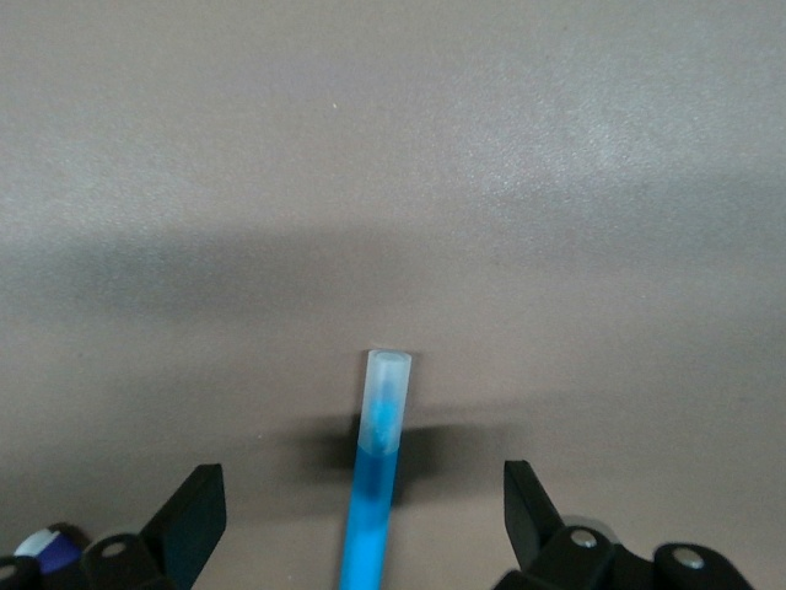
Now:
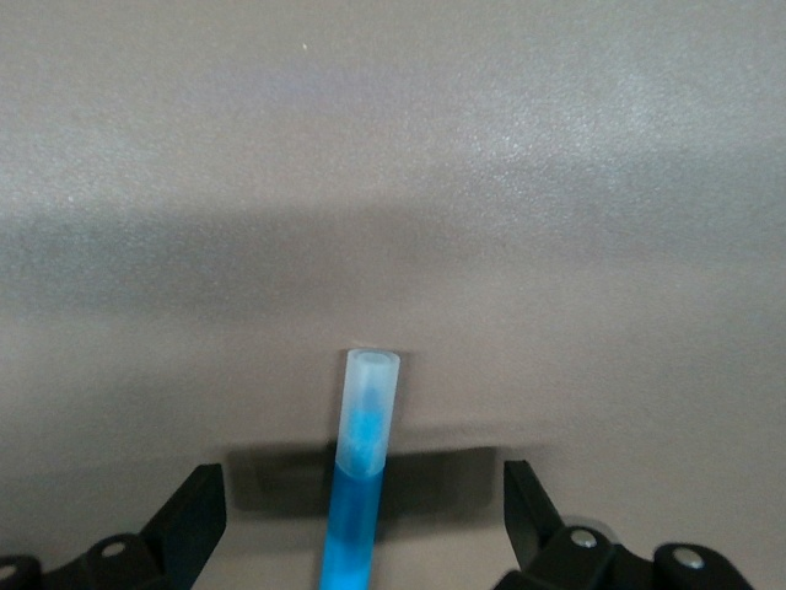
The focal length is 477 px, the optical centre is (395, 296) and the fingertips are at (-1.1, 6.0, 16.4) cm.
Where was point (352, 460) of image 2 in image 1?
[372, 441]
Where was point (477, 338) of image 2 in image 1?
[475, 341]
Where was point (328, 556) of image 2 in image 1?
[352, 520]
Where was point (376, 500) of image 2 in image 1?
[392, 474]
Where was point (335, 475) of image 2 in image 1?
[358, 453]
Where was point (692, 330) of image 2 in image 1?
[656, 333]
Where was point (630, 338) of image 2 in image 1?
[604, 341]
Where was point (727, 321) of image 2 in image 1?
[686, 326]
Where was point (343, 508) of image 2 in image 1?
[364, 480]
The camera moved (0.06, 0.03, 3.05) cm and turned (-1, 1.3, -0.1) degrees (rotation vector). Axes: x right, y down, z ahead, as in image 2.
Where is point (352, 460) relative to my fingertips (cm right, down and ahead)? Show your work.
In image 1: (372, 441)
Lens distortion: small
Without the rotation = (372, 441) rotated by (1, -1.3, 0.1) degrees = (361, 432)
Disparity in y = 432 - 460 = -28 px
Pixels from centre = 432 - 296 = 136 px
Depth = (focal length * move down - pixels from centre * move ahead) / disparity = (477 * 0.03 - 136 * 3.05) / (-28) = (14.31 - 414.8) / (-28) = -400.49 / (-28) = 14.3 cm
Right of the camera = (x - centre x) * depth / focal length = (352 - 395) * 14.3 / 477 = -1.3 cm
Down from the camera = (y - centre y) * depth / focal length = (460 - 296) * 14.3 / 477 = 4.9 cm
From the fingertips = (right, down, depth) - fingertips = (-1.3, 4.9, 14.3) - (-1.1, 6.0, 16.4) = (-0.2, -1.1, -2.1) cm
Is that point where the fingertips would close? maybe
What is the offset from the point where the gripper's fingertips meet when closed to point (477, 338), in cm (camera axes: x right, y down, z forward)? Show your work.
In image 1: (475, 341)
Lens distortion: small
Without the rotation = (475, 341) rotated by (1, -1.3, 0.1) degrees = (464, 333)
Disparity in x = 464 - 477 = -13 px
Pixels from centre = 464 - 395 = 69 px
Depth = (focal length * move right - pixels from centre * move ahead) / disparity = (477 * 0.06 - 69 * 3.05) / (-13) = (28.62 - 210.45) / (-13) = -181.83 / (-13) = 14.0 cm
Right of the camera = (x - centre x) * depth / focal length = (477 - 395) * 14.0 / 477 = 2.4 cm
Down from the camera = (y - centre y) * depth / focal length = (338 - 296) * 14.0 / 477 = 1.2 cm
From the fingertips = (right, down, depth) - fingertips = (2.4, 1.2, 14.0) - (-1.1, 6.0, 16.4) = (3.5, -4.8, -2.4) cm
Is that point where the fingertips would close? no
